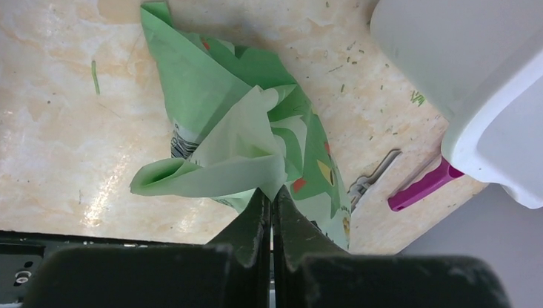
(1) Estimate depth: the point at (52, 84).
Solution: about 21.7 cm
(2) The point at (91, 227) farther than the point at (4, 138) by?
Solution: about 10.0 cm
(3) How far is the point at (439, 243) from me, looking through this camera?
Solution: about 80.8 cm
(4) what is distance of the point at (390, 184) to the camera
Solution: about 51.3 cm
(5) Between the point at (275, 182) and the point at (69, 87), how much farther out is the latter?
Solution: about 9.4 cm
